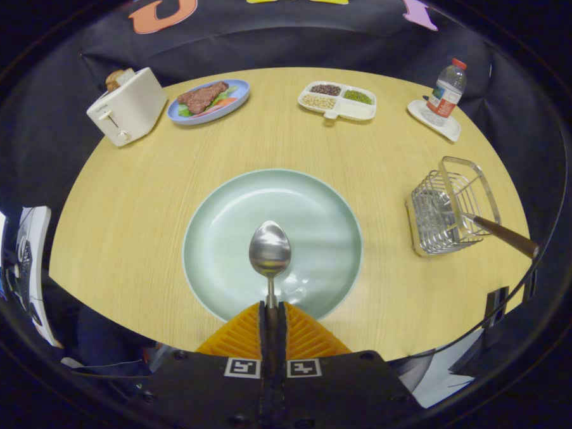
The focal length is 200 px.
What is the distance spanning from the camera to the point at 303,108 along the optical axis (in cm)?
37.2

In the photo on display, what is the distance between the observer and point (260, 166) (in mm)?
298

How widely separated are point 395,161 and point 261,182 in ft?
0.73

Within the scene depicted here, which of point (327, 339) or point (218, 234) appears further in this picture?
point (218, 234)

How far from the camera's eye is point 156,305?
0.20 metres

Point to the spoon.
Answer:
(270, 250)

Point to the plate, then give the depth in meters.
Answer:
(223, 206), 0.255 meters

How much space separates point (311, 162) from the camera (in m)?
0.30

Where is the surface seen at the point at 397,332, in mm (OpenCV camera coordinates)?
(137, 163, 177)

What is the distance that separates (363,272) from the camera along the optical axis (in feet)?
0.72

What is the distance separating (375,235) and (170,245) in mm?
270

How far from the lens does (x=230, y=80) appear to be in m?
0.41

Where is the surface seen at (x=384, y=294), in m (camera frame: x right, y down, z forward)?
(0.117, 0.107, 0.204)

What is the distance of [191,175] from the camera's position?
0.981 feet

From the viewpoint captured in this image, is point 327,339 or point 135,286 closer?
point 327,339

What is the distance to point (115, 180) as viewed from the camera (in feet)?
1.03

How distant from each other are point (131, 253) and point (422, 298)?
1.361 ft

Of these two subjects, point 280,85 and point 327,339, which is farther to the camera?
point 280,85

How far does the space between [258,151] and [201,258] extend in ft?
0.68
